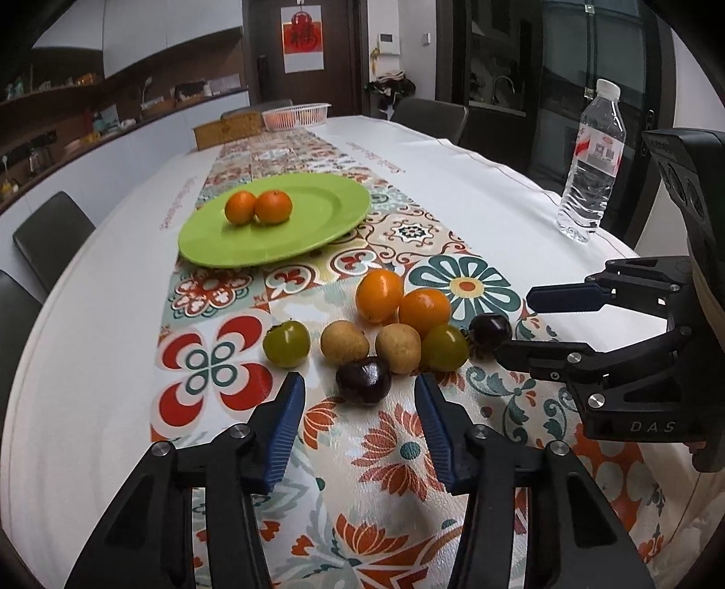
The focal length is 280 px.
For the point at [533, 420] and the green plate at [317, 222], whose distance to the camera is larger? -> green plate at [317, 222]
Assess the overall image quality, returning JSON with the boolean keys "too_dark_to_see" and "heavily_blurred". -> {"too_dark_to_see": false, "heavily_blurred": false}
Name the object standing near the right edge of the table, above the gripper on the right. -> a clear water bottle
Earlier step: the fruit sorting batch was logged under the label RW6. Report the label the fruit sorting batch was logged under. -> RW6
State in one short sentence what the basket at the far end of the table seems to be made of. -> It seems to be made of plastic.
